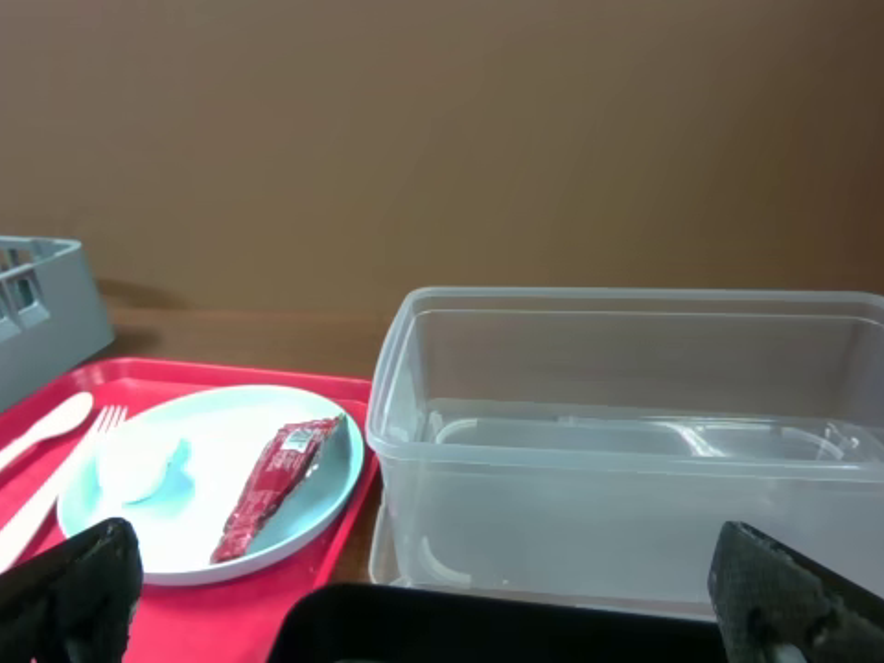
**Which side of the frame, right or left, holds the red tray located at 212,623?**
Left

**Moving the red tray located at 212,623 away from the photo's centre by pushing: which side is the pusher on, right or left?**
Right

